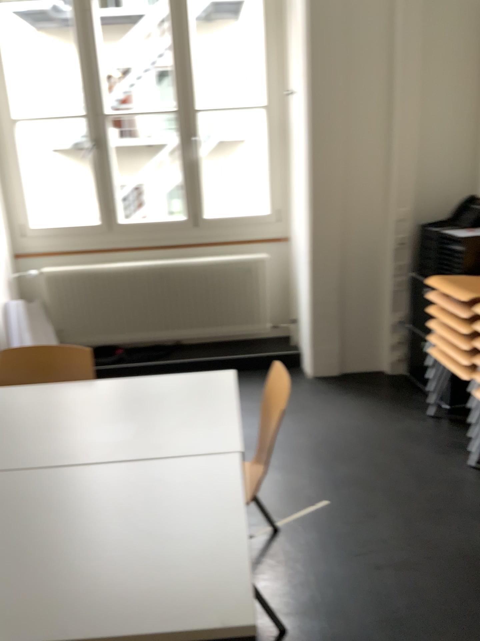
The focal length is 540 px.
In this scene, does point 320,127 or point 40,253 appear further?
point 40,253

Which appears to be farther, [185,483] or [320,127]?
[320,127]

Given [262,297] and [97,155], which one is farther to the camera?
[262,297]

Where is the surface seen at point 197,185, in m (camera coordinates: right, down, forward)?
(-0.30, -0.92, 3.88)

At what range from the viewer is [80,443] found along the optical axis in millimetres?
1681

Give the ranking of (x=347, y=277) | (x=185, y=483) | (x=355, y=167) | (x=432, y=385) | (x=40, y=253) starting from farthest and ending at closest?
1. (x=40, y=253)
2. (x=347, y=277)
3. (x=355, y=167)
4. (x=432, y=385)
5. (x=185, y=483)

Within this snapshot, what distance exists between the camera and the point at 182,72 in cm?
367

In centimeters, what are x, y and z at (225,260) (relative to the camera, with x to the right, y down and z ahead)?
(-10, -39, 395)

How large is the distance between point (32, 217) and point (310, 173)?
2.02 metres

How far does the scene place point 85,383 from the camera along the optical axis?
7.01 ft

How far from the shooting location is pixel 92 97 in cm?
365

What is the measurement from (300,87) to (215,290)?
152 centimetres

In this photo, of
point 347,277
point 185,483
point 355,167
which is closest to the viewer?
point 185,483

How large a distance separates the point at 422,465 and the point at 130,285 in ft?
7.61

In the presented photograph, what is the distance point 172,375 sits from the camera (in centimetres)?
214

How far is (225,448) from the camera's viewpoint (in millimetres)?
1611

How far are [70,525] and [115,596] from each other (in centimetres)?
27

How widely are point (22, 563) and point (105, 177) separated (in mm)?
3015

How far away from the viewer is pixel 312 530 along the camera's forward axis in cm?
230

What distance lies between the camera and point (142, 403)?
6.29 ft

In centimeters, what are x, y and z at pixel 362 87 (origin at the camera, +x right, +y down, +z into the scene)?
(75, -137, 327)

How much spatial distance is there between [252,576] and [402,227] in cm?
239

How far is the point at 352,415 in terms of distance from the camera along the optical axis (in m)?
3.25
